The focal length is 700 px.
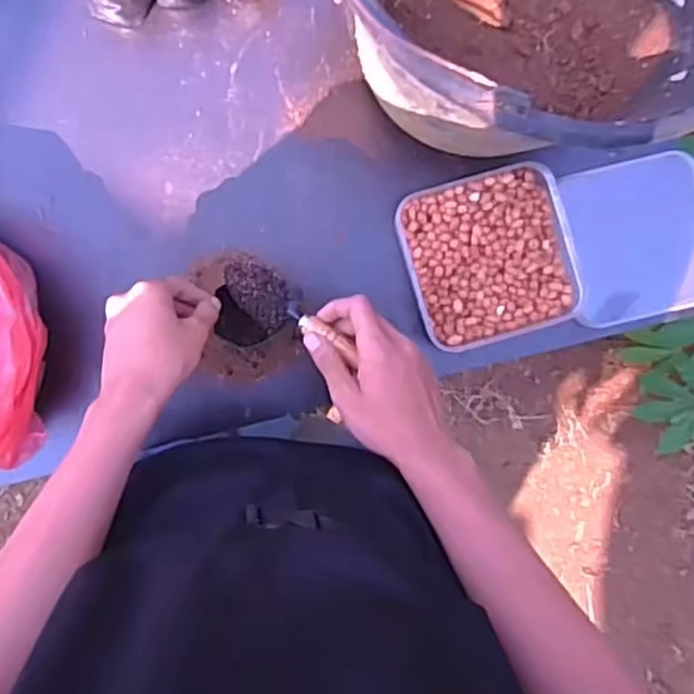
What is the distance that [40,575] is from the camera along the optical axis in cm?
40.5

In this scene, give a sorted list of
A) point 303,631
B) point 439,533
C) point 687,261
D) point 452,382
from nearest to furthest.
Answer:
point 303,631 → point 439,533 → point 687,261 → point 452,382

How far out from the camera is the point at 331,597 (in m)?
0.35

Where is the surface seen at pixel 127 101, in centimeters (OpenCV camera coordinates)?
(-21.4, -24.0, 64.6)

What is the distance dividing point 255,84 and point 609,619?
137.3 cm

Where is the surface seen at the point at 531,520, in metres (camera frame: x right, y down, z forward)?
(0.368, 0.345, 1.529)

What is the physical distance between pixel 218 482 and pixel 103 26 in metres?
0.46

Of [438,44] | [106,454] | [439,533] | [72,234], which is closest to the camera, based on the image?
[106,454]

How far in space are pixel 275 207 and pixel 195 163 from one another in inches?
3.52

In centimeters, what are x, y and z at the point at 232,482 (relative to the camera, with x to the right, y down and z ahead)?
(-7.9, 9.0, 48.1)

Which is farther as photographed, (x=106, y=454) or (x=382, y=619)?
(x=106, y=454)

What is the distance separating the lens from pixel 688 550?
1623mm

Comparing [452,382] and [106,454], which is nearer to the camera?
[106,454]

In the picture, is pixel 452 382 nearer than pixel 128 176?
No

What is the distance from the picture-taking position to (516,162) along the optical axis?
0.67 m

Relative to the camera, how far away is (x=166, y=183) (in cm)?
65.6

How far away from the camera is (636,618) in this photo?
161.2cm

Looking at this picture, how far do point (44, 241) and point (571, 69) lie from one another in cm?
49.8

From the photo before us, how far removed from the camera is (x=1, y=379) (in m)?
0.50

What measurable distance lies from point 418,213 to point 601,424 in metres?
1.01

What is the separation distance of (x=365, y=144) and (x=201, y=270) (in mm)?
201

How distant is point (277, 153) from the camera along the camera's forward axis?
2.176ft

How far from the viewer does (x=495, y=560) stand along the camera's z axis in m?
0.48
